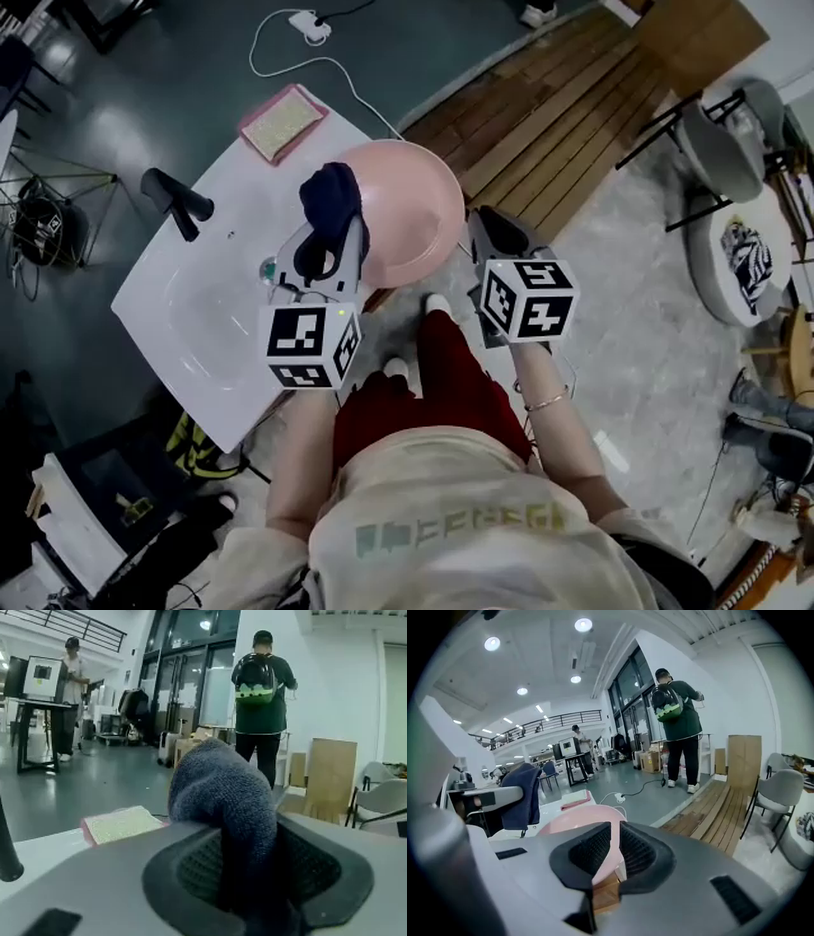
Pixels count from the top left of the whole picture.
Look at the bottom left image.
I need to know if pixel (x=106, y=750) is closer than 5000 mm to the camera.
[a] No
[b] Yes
[b] Yes
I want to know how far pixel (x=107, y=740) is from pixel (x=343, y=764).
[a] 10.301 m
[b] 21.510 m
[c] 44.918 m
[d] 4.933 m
[d] 4.933 m
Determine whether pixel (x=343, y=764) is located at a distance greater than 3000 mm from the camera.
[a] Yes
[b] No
[b] No
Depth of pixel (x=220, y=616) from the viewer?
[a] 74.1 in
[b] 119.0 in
[b] 119.0 in
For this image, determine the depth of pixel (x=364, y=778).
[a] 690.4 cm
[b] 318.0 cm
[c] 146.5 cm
[c] 146.5 cm
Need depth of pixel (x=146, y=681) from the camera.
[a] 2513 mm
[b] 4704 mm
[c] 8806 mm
[b] 4704 mm
